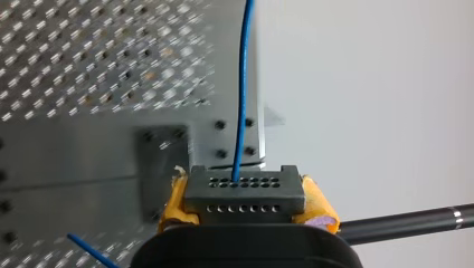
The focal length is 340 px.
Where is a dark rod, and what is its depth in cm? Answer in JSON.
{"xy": [366, 231], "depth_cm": 42.1}
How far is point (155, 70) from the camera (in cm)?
33.4
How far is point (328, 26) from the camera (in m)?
0.365
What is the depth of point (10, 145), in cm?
32.3
